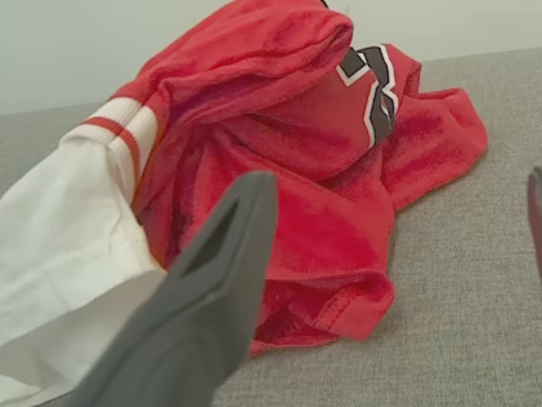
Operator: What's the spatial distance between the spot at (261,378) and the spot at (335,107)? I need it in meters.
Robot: 0.109 m.
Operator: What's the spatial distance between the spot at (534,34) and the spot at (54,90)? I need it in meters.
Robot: 0.525 m.
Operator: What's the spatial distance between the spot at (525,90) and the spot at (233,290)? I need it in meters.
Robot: 0.325 m.
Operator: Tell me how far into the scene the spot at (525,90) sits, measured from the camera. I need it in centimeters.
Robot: 36.2 cm.
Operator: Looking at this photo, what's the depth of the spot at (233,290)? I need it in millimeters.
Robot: 91 mm.
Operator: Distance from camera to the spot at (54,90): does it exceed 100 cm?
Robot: No.
